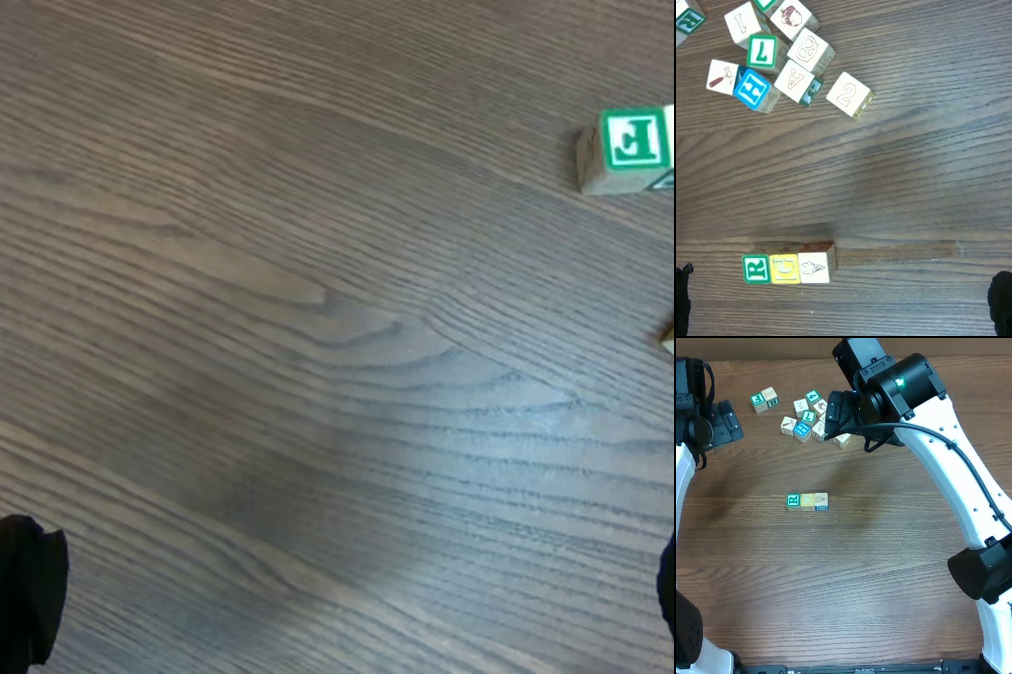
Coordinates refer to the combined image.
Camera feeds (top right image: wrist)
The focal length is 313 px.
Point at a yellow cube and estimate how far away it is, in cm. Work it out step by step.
Pixel: (785, 268)
Edge pixels: (785, 254), (785, 283)
Apparent size = 283 - 254 = 29 px
Real size ~ 2.9 cm
Distance from the camera = focal length * real size / apparent size = 313 * 2.9 / 29 = 31.3 cm
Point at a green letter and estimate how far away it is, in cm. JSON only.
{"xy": [755, 268], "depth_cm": 31.4}
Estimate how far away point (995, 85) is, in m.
0.28
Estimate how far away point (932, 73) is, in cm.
29.4
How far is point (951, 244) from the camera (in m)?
0.30
